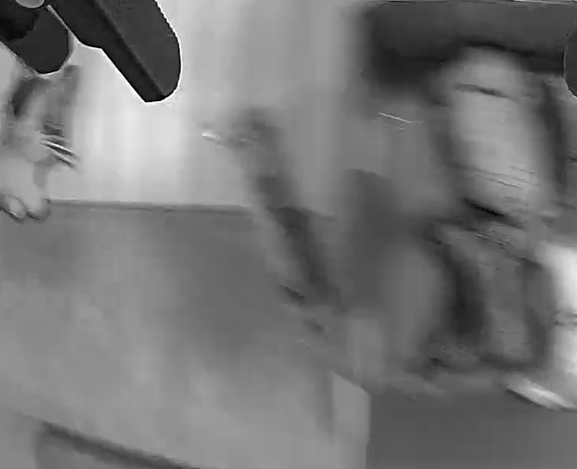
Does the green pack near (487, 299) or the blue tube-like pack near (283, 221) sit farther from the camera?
the blue tube-like pack
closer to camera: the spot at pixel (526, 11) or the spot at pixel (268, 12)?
the spot at pixel (526, 11)
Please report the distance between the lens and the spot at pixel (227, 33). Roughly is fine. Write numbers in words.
thirty-five centimetres
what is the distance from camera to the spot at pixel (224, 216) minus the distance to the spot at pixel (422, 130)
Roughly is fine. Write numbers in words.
six centimetres
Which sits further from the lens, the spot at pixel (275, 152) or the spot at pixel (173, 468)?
the spot at pixel (173, 468)
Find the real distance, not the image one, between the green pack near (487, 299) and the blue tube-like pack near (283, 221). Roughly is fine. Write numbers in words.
sixteen centimetres
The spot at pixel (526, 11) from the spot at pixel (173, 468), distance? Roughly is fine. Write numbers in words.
ninety-three centimetres
